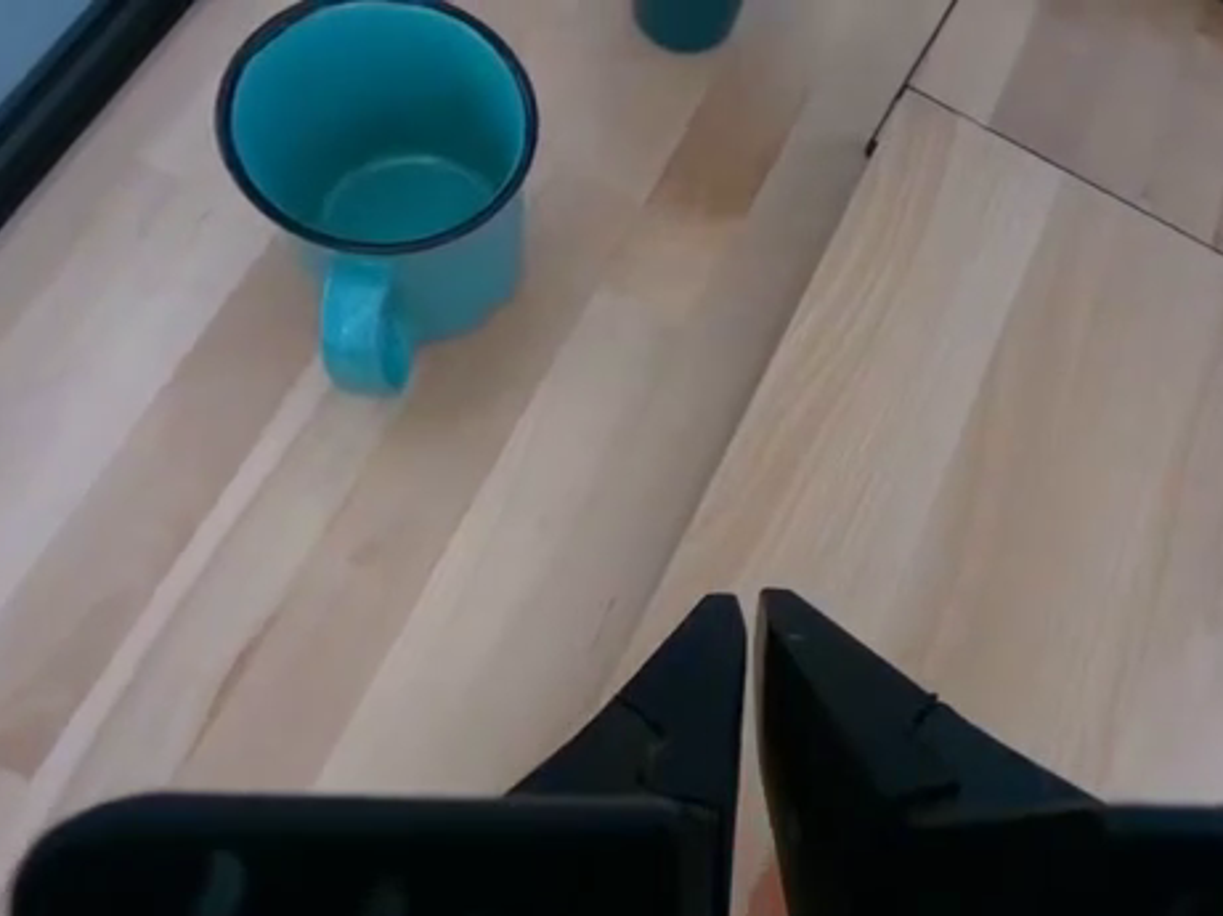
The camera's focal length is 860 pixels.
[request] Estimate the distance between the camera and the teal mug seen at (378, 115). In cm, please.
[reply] 37.3cm
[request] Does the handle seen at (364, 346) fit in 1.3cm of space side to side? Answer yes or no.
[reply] no
